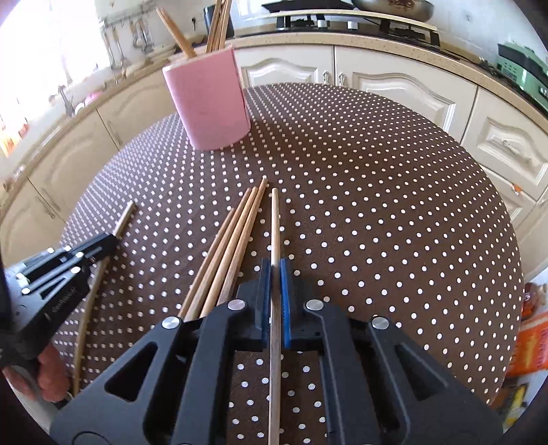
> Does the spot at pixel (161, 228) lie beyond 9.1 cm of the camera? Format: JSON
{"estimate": true}
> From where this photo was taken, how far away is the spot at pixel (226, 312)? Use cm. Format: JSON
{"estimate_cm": 7.3}
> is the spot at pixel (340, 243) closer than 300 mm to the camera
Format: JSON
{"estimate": true}
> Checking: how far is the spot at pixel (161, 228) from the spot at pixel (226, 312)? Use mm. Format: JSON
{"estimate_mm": 128}
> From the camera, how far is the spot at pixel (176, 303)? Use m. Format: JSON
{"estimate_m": 0.125}
